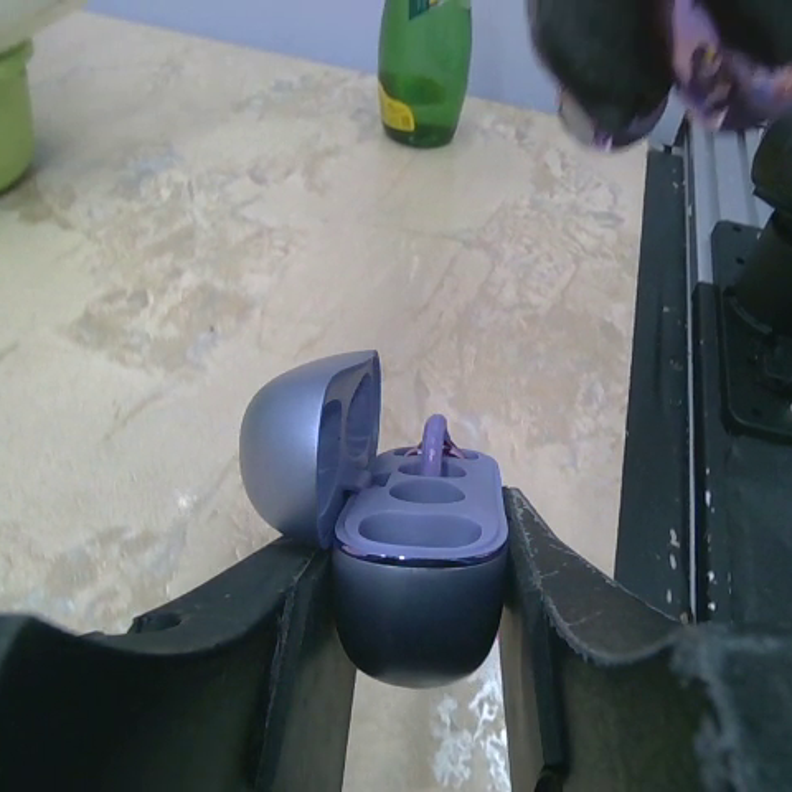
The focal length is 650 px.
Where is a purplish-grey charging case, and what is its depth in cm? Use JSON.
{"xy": [418, 543], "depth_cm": 9.7}
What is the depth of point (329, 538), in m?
0.095
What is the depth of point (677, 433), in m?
0.347
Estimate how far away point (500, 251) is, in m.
0.424
